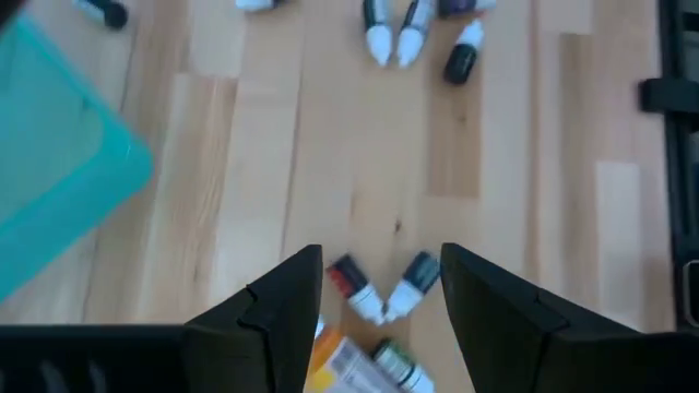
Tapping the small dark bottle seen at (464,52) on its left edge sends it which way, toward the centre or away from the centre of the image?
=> Away from the centre.
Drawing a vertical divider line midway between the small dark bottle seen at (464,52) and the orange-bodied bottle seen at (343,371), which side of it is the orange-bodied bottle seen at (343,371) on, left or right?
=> Left.
